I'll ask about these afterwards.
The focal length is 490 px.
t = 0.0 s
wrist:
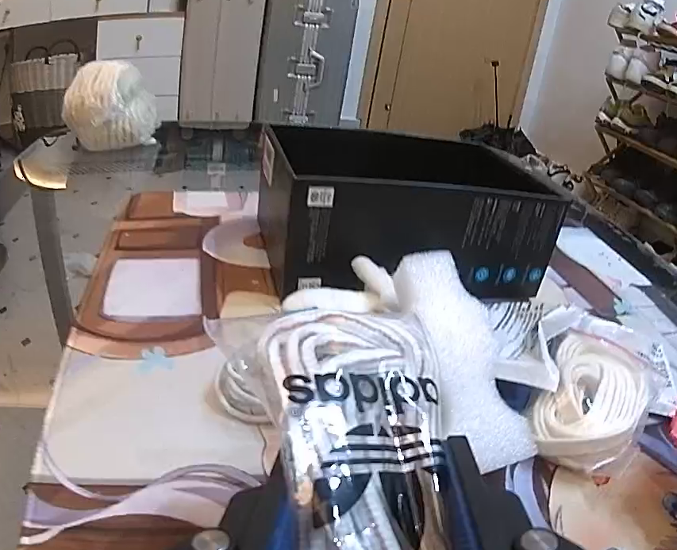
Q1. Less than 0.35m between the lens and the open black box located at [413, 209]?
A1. yep

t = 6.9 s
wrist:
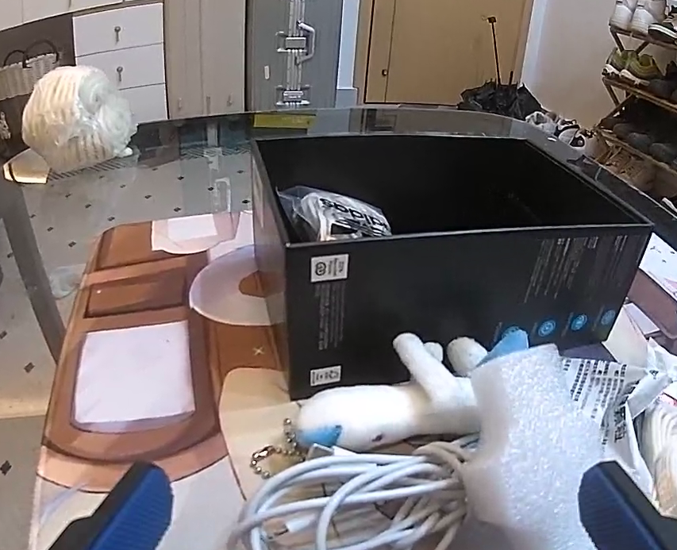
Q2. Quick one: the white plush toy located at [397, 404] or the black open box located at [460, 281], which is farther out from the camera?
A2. I'd go with the black open box.

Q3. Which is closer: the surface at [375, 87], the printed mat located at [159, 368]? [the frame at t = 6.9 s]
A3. Looks like the printed mat located at [159, 368].

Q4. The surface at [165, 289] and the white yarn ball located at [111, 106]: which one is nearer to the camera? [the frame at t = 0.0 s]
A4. Looks like the surface at [165, 289].

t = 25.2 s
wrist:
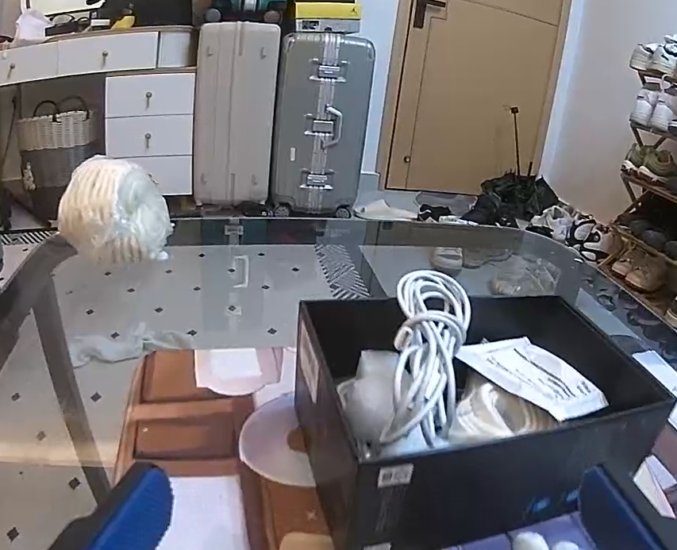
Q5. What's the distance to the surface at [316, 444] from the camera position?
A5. Somewhere near 0.228m.

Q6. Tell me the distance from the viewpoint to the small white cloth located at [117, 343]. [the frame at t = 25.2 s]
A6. I'd estimate 0.338m.

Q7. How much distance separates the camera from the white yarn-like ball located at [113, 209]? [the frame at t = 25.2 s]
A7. It's 0.414m away.

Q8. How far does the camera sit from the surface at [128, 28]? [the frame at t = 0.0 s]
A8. Depth: 1.570m.

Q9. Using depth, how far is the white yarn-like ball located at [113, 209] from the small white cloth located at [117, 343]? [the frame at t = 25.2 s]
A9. Looks like 0.140m.

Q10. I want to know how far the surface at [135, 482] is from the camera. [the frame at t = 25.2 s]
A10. Somewhere near 0.094m.

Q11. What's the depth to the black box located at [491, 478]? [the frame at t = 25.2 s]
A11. Looks like 0.182m.

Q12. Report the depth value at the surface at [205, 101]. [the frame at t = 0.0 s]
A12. Somewhere near 1.791m.

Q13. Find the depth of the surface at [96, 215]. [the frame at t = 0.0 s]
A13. Looks like 0.350m.

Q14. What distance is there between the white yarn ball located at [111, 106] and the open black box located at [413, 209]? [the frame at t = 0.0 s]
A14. About 0.384m.

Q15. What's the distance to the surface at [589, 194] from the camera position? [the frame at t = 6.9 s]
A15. Roughly 0.241m.

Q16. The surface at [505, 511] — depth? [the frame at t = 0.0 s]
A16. The depth is 0.082m.

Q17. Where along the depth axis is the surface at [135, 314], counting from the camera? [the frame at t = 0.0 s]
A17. It's 0.243m away.

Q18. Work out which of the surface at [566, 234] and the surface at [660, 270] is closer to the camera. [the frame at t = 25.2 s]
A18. the surface at [660, 270]

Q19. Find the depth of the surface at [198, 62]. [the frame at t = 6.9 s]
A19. It's roughly 1.634m from the lens.

